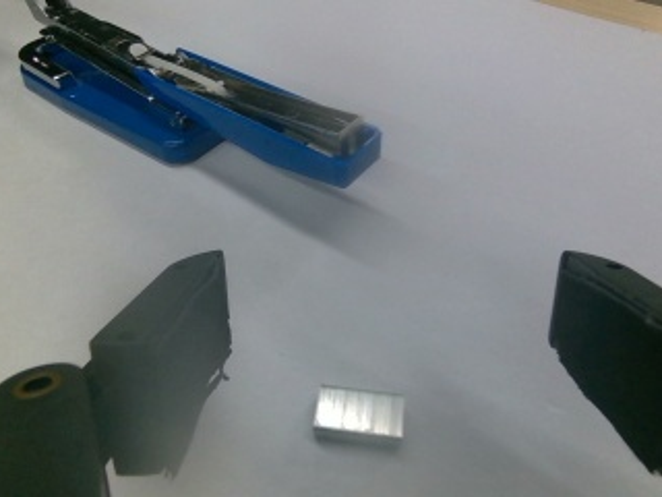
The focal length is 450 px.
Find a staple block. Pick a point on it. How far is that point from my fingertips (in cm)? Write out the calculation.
Where the fingertips would meet: pixel (384, 274), depth ≈ 11.2 cm
Staple block: pixel (360, 415), depth ≈ 12.3 cm
Ahead = object depth − fingertip depth = 12.3 − 11.2 = 1.1 cm
Right of the fingertips ≈ -0.6 cm
Down from the fingertips ≈ 3.9 cm
Straight-line distance = √(ahead² + right² + down²) = √(1.1² + (-0.6)² + 3.9²) = 4.1 cm
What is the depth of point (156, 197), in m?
0.187
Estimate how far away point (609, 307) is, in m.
0.075
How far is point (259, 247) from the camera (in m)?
0.170
